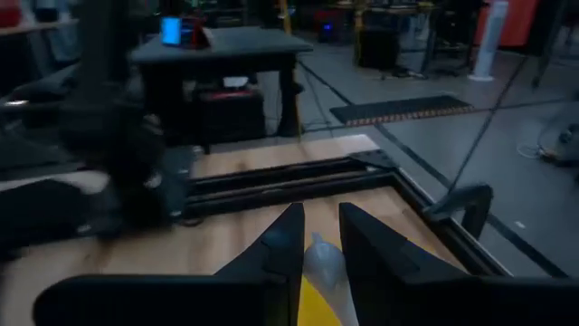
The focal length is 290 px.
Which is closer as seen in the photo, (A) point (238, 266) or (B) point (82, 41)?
(A) point (238, 266)

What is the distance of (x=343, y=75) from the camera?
12.995ft

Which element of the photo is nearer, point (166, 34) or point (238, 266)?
point (238, 266)

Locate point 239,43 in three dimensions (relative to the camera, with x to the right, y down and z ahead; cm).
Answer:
(-14.9, -33.6, 81.3)

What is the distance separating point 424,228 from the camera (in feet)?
1.194

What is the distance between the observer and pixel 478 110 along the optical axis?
108.55 inches

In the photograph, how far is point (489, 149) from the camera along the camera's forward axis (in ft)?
7.035

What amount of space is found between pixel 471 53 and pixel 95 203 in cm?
455.9

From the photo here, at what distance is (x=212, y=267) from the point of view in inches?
12.89

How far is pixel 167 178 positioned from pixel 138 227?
0.251 ft

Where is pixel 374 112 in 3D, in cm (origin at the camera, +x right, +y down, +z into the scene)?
(77.3, -48.9, 279.9)

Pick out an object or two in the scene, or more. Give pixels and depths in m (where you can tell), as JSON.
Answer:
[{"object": "yellow bin", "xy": [318, 311]}, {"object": "small white trinket", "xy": [322, 258], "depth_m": 0.107}]

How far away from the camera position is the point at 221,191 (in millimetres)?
424

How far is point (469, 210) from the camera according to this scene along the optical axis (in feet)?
1.202

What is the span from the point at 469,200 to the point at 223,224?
31.2 cm

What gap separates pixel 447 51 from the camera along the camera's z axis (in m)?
3.915

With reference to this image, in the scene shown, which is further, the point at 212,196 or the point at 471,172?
the point at 471,172

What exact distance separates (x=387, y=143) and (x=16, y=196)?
89.73 inches
